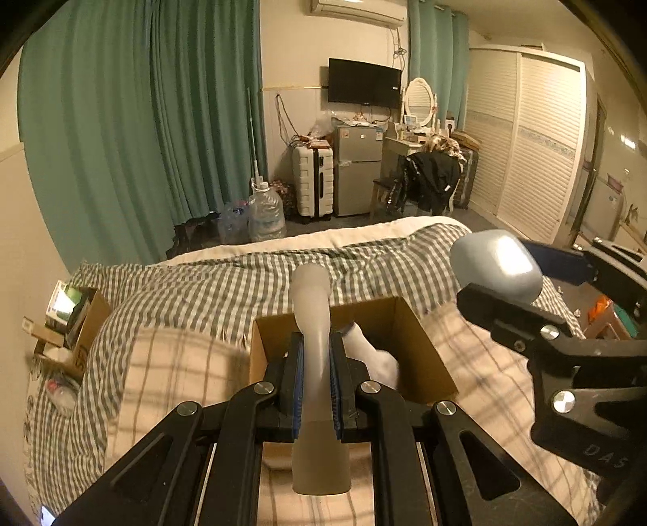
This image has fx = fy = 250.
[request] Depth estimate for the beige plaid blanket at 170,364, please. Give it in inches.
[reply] Roughly 11.7 inches from the viewpoint.
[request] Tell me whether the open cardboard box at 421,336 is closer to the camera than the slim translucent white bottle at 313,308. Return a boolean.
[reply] False
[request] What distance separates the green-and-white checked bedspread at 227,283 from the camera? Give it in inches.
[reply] 18.3 inches.
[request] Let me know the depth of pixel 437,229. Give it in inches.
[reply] That's 21.0 inches.
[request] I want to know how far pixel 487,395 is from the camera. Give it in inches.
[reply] Maybe 9.8 inches.
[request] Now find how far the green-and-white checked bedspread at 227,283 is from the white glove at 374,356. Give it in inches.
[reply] Roughly 12.3 inches.
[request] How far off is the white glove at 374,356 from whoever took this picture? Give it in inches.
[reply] Its depth is about 11.5 inches.
